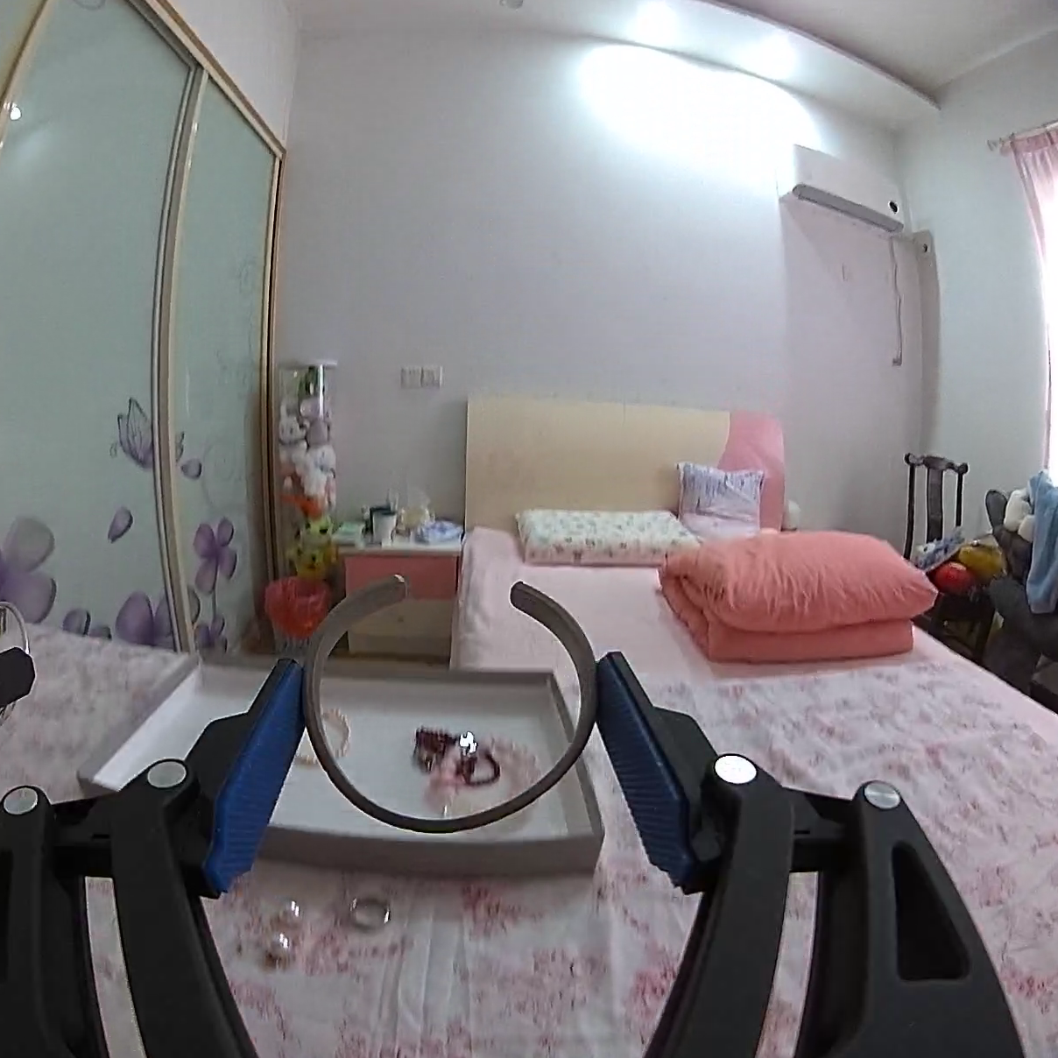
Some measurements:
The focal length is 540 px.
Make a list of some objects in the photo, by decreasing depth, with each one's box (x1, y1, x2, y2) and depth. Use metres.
floral pillow: [678, 462, 765, 539], 2.050 m
pink nightstand: [339, 540, 462, 662], 2.047 m
floral pillow: [517, 510, 699, 567], 1.861 m
folded pink quilt: [662, 572, 913, 663], 1.131 m
folded pink quilt: [664, 532, 936, 633], 1.071 m
white shallow tray: [79, 659, 603, 877], 0.435 m
silver ring: [348, 896, 391, 931], 0.226 m
pearl earring: [266, 932, 295, 967], 0.193 m

